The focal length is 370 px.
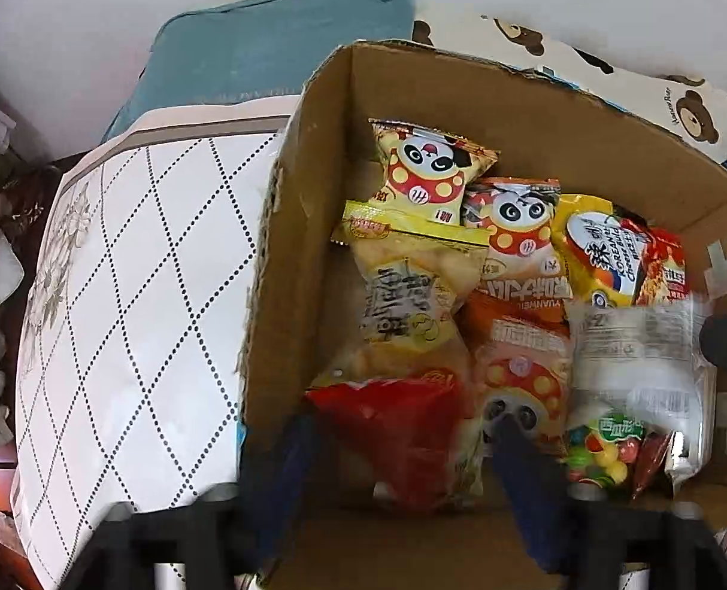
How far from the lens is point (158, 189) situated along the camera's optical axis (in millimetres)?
247

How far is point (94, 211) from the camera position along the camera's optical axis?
0.830 ft

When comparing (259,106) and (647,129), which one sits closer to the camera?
(647,129)

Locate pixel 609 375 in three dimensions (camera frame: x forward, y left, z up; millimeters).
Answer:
(156, -126, -40)

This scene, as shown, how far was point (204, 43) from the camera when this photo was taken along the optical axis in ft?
2.329

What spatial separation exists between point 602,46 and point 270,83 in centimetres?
84.8

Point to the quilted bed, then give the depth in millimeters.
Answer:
(116, 300), 225 millimeters

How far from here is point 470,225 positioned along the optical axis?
0.745 ft

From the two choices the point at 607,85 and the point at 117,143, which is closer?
the point at 117,143

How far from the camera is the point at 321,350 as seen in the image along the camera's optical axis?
0.200 meters

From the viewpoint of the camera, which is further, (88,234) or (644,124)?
(88,234)

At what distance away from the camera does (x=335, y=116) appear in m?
0.183

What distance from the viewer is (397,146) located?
203mm

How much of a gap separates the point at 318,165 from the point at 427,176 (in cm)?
6.5

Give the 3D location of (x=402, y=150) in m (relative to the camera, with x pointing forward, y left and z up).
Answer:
(0.202, -0.021, 0.084)

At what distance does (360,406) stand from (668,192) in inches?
10.99

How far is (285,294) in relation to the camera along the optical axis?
14.5cm

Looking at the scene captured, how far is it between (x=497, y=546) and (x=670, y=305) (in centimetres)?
15.1
